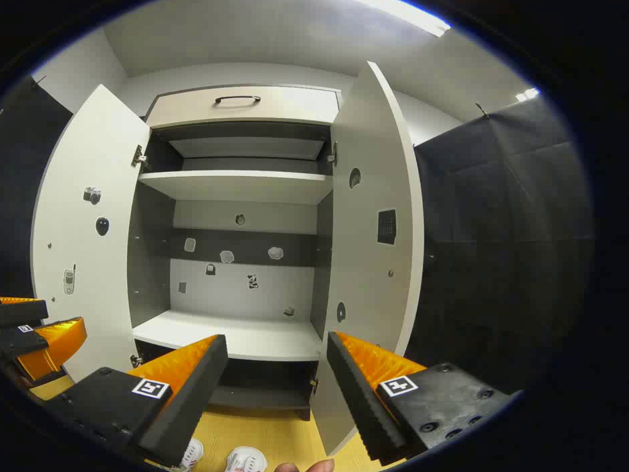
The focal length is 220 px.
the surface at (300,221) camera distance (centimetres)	73
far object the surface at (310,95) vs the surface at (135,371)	surface at (310,95)
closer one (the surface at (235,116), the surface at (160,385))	surface at (160,385)
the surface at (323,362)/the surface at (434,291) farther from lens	surface at (434,291)
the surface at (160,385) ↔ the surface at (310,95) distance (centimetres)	66
